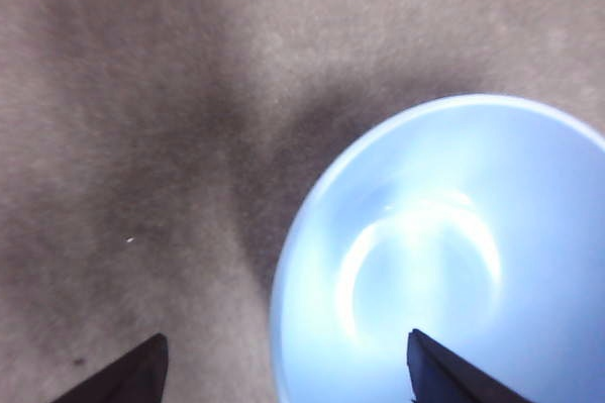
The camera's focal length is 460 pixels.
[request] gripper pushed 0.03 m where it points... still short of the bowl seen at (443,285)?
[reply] Yep.
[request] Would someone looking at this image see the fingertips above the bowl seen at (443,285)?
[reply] Nope.
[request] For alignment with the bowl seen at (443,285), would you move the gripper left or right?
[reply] Right.
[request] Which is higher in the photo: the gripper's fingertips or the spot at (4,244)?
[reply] The spot at (4,244).
